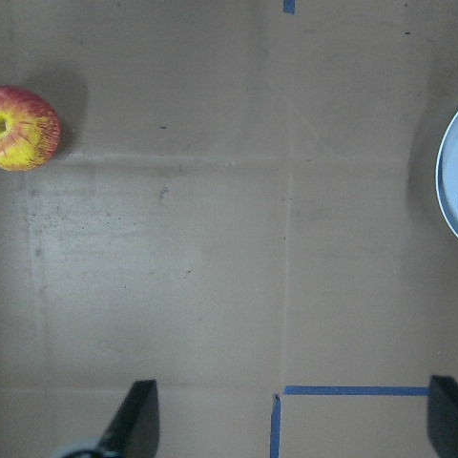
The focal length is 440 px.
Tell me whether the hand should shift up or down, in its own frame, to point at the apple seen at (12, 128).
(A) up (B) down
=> A
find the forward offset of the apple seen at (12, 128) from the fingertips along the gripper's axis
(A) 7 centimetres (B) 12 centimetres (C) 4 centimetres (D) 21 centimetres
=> D
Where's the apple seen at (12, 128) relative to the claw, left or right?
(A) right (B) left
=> B
